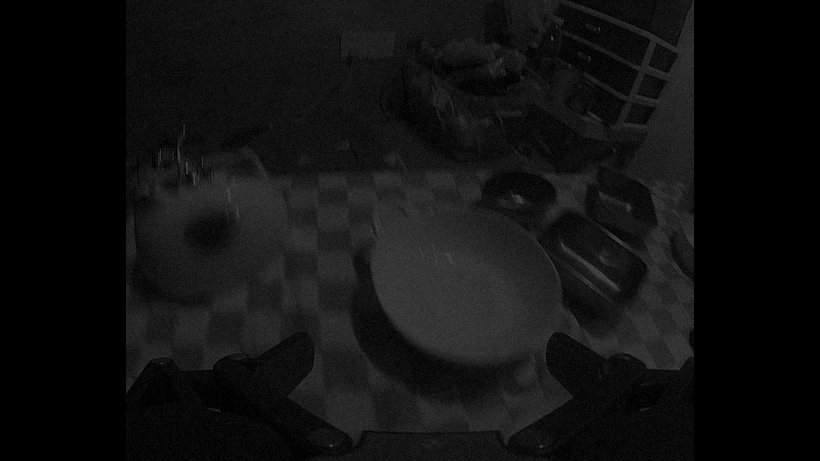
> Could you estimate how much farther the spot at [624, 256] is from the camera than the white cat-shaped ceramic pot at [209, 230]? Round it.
10 cm
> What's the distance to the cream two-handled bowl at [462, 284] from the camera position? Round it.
37 cm
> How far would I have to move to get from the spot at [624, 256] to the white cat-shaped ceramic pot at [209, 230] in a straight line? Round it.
46 cm
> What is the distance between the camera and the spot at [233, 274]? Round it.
32 cm
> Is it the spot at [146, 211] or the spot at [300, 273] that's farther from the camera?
the spot at [300, 273]
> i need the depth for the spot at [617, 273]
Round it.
39 cm
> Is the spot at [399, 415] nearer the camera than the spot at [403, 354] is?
yes
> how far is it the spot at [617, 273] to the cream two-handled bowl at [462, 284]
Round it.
21 cm
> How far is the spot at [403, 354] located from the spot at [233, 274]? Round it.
19 cm
